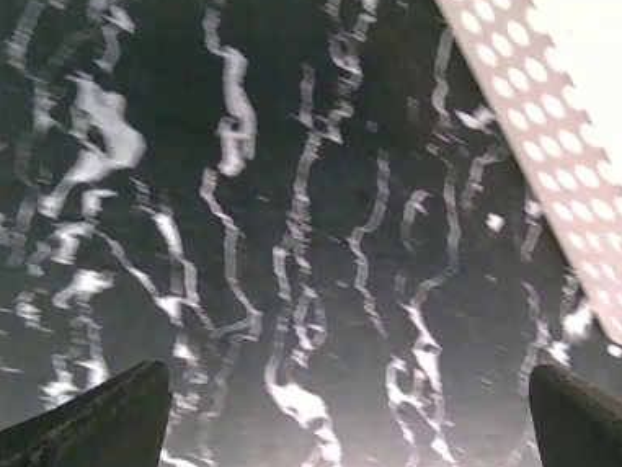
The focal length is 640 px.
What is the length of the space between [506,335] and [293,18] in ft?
0.563

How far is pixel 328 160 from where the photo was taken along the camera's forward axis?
0.284 metres

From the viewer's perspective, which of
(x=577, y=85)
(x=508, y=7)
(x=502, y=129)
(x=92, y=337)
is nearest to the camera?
(x=577, y=85)

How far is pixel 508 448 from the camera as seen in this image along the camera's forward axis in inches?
11.62

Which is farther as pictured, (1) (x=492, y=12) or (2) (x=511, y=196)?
(2) (x=511, y=196)

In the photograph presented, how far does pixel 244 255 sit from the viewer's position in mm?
279

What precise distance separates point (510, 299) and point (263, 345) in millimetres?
117

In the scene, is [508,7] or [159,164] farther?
[159,164]

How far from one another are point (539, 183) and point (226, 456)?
0.605 feet

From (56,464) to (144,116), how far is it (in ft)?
0.658

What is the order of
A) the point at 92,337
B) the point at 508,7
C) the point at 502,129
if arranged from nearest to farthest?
the point at 508,7
the point at 92,337
the point at 502,129

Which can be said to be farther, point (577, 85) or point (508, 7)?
point (508, 7)

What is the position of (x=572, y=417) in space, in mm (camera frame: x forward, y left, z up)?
(115, -49, -34)

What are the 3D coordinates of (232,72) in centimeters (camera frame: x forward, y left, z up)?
(27.9, 3.2, 6.7)

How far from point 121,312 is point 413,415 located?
13.8 centimetres

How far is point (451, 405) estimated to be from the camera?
0.291 m

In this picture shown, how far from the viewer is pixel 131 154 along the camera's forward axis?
0.896 feet

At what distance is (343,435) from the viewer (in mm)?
284

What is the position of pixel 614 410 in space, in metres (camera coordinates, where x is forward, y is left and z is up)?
(0.104, -0.052, -0.030)

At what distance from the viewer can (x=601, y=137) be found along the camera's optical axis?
0.709 feet

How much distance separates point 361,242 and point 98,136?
118 mm

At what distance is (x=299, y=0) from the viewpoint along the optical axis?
0.929 ft

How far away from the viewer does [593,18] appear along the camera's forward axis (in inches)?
11.15
